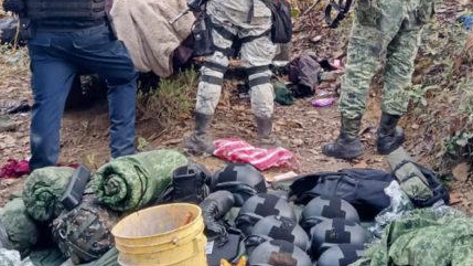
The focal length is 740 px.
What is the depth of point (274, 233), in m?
3.818
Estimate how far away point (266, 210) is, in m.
4.025
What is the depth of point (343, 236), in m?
3.848
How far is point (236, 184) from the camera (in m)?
4.352
